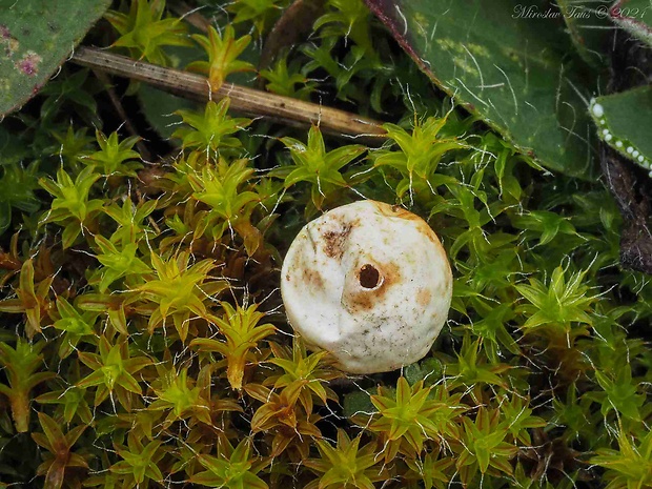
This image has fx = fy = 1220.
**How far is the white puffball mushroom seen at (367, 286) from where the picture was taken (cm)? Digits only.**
6.5

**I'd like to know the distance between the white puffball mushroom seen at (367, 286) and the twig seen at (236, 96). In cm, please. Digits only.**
1.9

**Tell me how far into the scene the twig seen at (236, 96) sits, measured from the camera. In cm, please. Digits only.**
7.8

